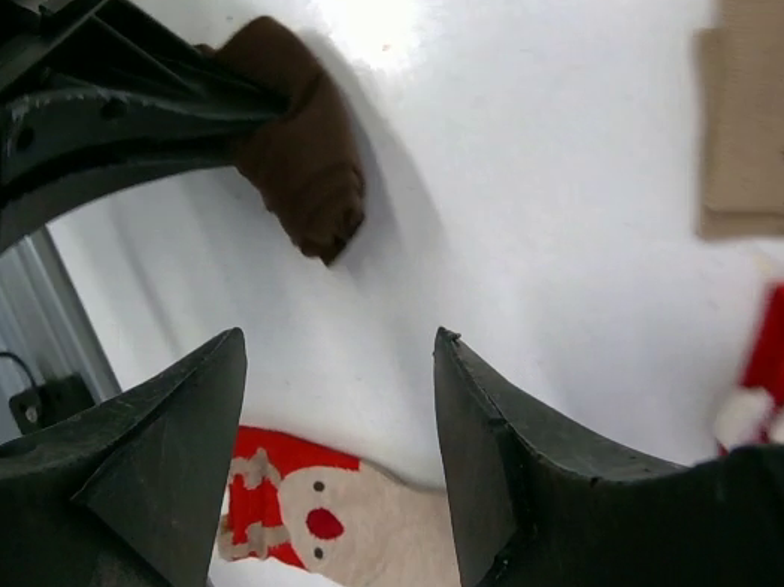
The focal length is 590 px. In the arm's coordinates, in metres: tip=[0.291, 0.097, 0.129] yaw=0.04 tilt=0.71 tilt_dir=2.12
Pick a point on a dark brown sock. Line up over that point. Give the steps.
Dark brown sock: pixel (302, 160)
Spot straight below the gripper: (453, 248)
Gap right in the picture ≈ -0.048 m
Gap up in the picture ≈ 0.039 m
Picture right, in the arm's axes = (cos(yaw), sin(yaw)) = (cos(0.04), sin(0.04)) = (0.999, 0.040)
Picture up, in the arm's axes = (-sin(yaw), cos(yaw)) = (-0.040, 0.999)
Move = gap right · picture right + gap up · picture up = -0.048 · (0.999, 0.040) + 0.039 · (-0.040, 0.999) = (-0.050, 0.037) m
New position = tip + move = (0.291, 0.097) + (-0.050, 0.037) = (0.241, 0.134) m
Distance to move = √((-0.050)² + 0.037²) = 0.062 m
Lined up before the move (within 0.02 m)? 0.062 ≥ 0.02, so no
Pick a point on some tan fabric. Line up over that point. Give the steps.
Tan fabric: pixel (759, 63)
Spot straight below the gripper: (453, 248)
Gap right in the picture ≈ 0.100 m
Gap up in the picture ≈ 0.072 m
Picture right, in the arm's axes = (cos(yaw), sin(yaw)) = (cos(0.04), sin(0.04)) = (0.999, 0.040)
Picture up, in the arm's axes = (-sin(yaw), cos(yaw)) = (-0.040, 0.999)
Move = gap right · picture right + gap up · picture up = 0.100 · (0.999, 0.040) + 0.072 · (-0.040, 0.999) = (0.097, 0.076) m
New position = tip + move = (0.291, 0.097) + (0.097, 0.076) = (0.388, 0.173) m
Distance to move = √(0.097² + 0.076²) = 0.123 m
Lined up before the move (within 0.02 m)? 0.123 ≥ 0.02, so no
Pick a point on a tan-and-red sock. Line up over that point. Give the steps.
Tan-and-red sock: pixel (314, 508)
Spot straight below the gripper: (453, 248)
Gap right in the picture ≈ -0.066 m
Gap up in the picture ≈ -0.144 m
Picture right, in the arm's axes = (cos(yaw), sin(yaw)) = (cos(0.04), sin(0.04)) = (0.999, 0.040)
Picture up, in the arm's axes = (-sin(yaw), cos(yaw)) = (-0.040, 0.999)
Move = gap right · picture right + gap up · picture up = -0.066 · (0.999, 0.040) + (-0.144) · (-0.040, 0.999) = (-0.060, -0.146) m
New position = tip + move = (0.291, 0.097) + (-0.060, -0.146) = (0.231, -0.049) m
Distance to move = √((-0.060)² + (-0.146)²) = 0.158 m
Lined up before the move (within 0.02 m)? 0.158 ≥ 0.02, so no
